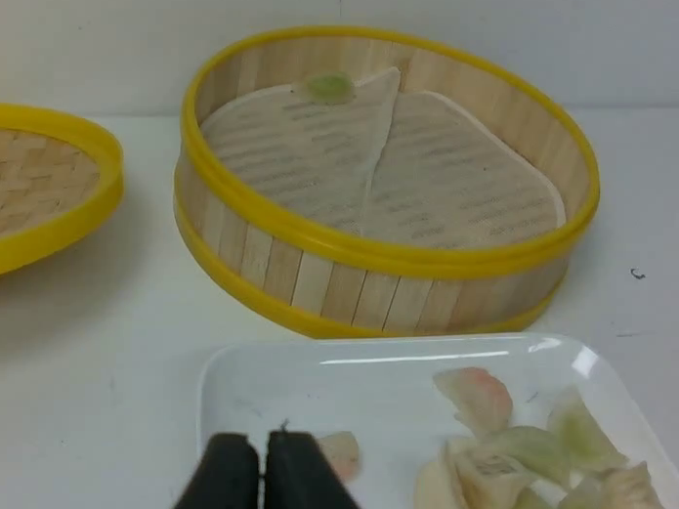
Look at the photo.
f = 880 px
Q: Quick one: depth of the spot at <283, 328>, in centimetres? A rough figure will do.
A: Roughly 51 cm.
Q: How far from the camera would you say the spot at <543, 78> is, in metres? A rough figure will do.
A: Its depth is about 0.77 m.
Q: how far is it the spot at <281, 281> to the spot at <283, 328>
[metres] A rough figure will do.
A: Somewhere around 0.03 m.
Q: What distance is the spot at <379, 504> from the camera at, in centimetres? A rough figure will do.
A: About 42 cm from the camera.
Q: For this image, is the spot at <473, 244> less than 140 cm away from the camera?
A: yes
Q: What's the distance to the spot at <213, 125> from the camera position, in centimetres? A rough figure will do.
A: The depth is 60 cm.
